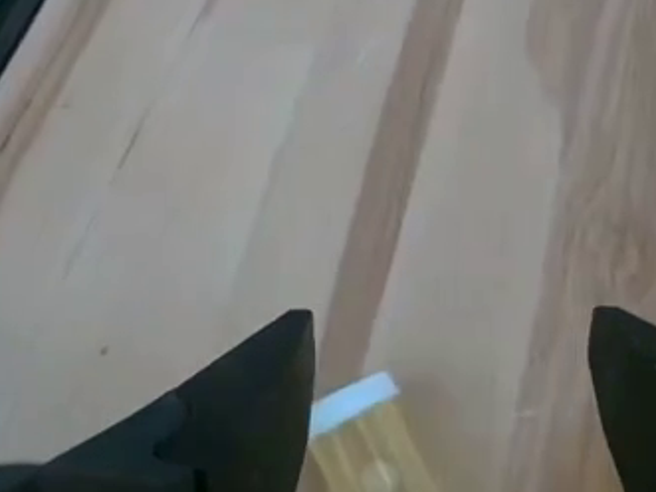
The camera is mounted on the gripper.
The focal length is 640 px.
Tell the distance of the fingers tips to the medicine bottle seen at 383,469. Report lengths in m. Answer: 0.069
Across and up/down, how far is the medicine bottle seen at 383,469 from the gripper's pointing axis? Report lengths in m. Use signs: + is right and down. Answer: (-0.010, 0.059)
